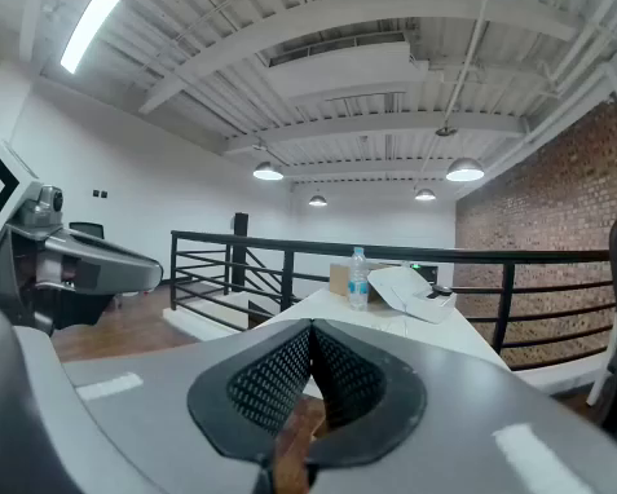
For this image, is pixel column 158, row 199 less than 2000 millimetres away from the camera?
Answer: No
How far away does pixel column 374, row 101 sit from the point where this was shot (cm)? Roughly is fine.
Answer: Approximately 228 centimetres
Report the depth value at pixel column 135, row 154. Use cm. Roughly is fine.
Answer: Approximately 226 centimetres
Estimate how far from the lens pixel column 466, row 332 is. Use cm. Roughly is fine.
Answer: Approximately 46 centimetres
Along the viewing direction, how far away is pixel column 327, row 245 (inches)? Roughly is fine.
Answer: Approximately 49 inches
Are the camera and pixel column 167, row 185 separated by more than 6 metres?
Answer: No
